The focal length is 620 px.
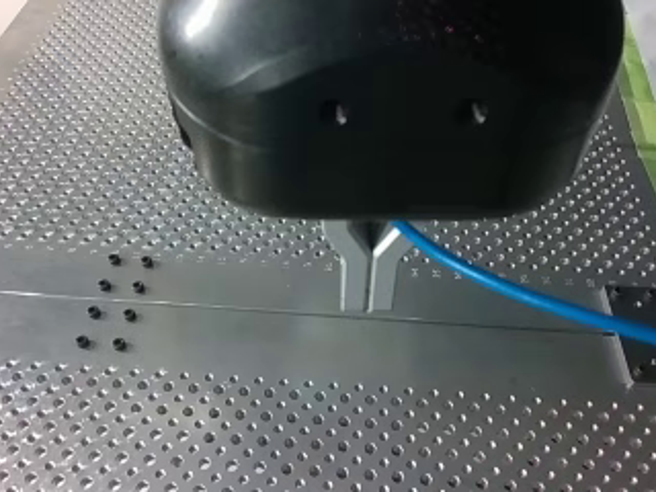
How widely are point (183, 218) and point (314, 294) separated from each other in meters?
0.159

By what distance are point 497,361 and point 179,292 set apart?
28.0cm

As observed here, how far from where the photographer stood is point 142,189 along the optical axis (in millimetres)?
639

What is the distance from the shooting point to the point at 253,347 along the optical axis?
0.515m

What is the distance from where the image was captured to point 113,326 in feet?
1.719

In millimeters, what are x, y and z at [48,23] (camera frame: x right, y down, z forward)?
(-377, -300, 850)

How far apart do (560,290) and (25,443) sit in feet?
1.507

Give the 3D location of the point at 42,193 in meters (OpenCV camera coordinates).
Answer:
(-0.289, -0.053, 0.630)

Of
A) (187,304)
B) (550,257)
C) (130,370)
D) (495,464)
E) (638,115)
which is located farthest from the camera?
(638,115)

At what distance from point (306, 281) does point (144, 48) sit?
44.0 centimetres

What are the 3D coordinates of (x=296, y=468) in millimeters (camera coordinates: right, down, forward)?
(-23, 161, 446)

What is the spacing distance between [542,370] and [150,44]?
2.066 feet

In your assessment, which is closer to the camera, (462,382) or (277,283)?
(462,382)

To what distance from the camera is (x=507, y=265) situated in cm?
58.4

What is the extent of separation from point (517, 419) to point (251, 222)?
0.303m

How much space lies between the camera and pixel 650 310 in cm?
54.9

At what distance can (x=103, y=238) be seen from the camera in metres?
0.591

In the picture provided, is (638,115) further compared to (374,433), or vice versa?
(638,115)

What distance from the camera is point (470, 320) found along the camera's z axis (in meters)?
0.540

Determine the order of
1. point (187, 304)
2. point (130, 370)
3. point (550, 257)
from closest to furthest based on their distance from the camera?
point (130, 370) < point (187, 304) < point (550, 257)

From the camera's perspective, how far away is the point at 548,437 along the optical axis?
47.0 centimetres

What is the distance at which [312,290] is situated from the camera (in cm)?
55.8

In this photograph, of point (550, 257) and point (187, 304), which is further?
point (550, 257)
